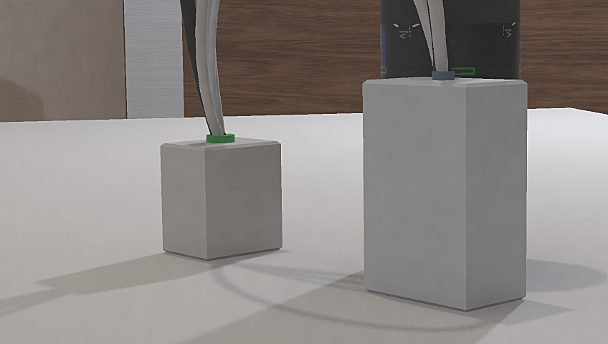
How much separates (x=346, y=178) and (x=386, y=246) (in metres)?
0.568

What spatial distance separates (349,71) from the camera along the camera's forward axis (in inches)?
162.96

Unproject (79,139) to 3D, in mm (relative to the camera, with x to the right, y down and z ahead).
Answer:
(-305, -44, 1795)

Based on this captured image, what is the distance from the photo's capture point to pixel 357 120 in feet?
6.731

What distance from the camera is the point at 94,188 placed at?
1268 millimetres

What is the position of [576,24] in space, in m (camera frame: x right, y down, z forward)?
(0.798, -0.432, 3.868)

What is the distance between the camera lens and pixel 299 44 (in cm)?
419.0

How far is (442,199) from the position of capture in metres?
0.717

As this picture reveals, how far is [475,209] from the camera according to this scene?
0.710 metres

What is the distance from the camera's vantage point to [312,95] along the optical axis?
419.3 cm

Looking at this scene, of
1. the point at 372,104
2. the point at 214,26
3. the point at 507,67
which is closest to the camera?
the point at 372,104

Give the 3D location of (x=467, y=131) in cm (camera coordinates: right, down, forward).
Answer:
(8.7, -2.2, 70.0)

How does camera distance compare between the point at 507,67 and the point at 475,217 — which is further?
the point at 507,67

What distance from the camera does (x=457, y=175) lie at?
0.708 meters

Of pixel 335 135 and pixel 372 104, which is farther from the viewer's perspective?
pixel 335 135

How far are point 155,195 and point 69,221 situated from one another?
0.522ft

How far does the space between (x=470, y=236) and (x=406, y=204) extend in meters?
0.047

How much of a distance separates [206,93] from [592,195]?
1.469 feet

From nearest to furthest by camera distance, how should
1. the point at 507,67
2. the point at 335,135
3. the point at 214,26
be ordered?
the point at 507,67 < the point at 214,26 < the point at 335,135

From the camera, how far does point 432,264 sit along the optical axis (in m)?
0.727

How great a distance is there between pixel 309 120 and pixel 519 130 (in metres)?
1.357

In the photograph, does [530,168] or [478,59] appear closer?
[478,59]

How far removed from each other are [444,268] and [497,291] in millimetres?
33
